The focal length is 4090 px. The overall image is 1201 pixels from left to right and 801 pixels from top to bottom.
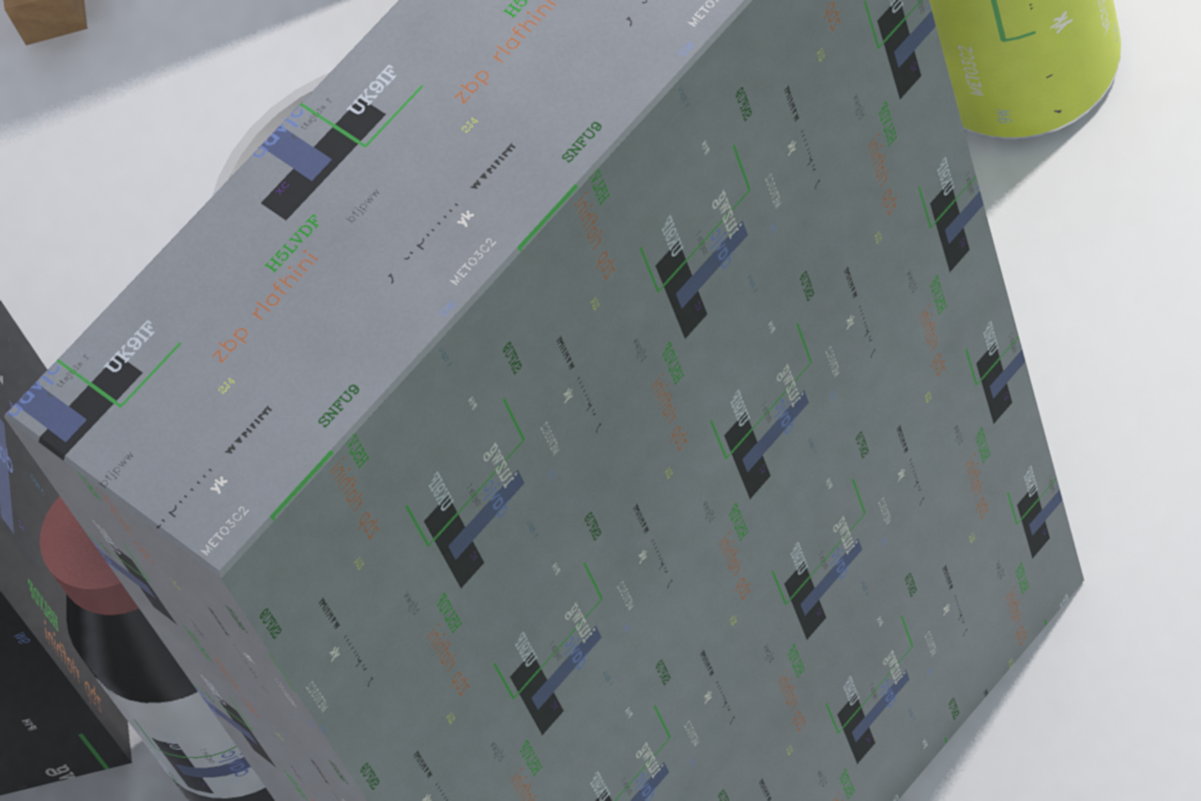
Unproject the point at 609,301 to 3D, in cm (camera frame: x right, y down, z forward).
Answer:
(0.2, -1.8, 75.8)

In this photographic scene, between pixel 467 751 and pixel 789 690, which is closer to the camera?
pixel 467 751

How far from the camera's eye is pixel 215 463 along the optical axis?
0.717 metres

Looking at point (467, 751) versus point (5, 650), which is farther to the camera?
point (5, 650)

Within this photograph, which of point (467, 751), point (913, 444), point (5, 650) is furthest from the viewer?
point (5, 650)

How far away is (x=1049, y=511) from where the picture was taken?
0.962 m

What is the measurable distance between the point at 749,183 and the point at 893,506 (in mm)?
142

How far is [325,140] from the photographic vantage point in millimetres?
746

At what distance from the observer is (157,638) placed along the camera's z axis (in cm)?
94.3

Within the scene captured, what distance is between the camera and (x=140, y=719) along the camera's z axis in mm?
974

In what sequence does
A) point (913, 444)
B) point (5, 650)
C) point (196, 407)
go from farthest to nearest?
point (5, 650) → point (913, 444) → point (196, 407)

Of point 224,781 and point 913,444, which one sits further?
point 224,781

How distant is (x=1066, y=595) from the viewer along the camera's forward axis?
996mm

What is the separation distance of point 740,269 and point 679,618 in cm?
9.1

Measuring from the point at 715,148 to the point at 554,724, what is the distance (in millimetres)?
135

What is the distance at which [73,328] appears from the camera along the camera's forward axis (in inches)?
43.54

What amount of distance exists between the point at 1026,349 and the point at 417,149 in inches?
12.98

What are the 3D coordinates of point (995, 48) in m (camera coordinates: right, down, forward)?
(0.099, -0.088, 1.028)

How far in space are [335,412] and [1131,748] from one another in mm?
322

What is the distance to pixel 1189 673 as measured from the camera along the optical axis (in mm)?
982

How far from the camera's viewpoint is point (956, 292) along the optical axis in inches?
34.07

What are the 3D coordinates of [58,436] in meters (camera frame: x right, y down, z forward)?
(-0.096, 0.006, 0.727)

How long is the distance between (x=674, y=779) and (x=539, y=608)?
99mm
